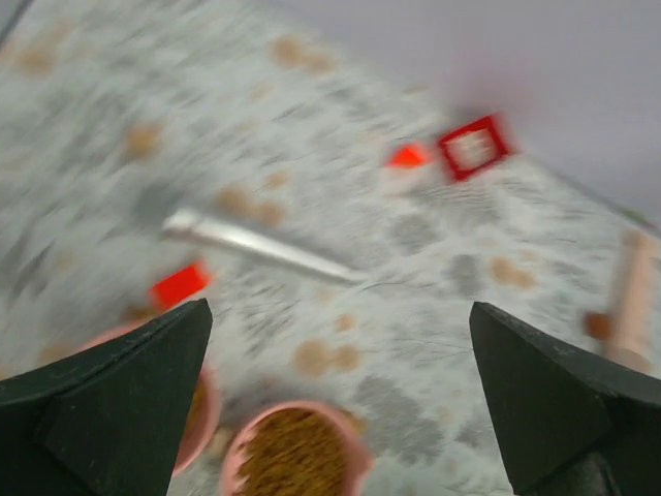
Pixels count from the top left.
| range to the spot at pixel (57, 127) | 0.423 m |
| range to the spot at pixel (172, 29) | 0.483 m |
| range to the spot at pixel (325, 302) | 0.488 m |
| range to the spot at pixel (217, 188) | 0.468 m |
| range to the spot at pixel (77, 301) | 0.402 m |
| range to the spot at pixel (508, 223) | 0.610 m |
